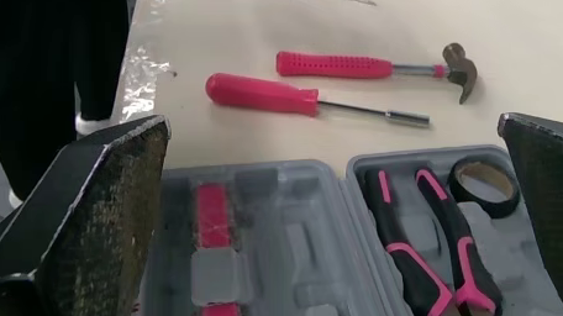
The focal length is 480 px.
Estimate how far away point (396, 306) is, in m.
0.23
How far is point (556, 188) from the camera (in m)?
0.08
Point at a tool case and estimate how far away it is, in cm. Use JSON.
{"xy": [311, 279], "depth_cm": 24.7}
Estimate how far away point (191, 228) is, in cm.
26.0
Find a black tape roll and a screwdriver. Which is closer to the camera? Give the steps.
Black tape roll: at (484, 169), depth ≈ 31.9 cm
Screwdriver: at (227, 89), depth ≈ 37.2 cm
Depths: 31.9 < 37.2
Closer to the camera: black tape roll
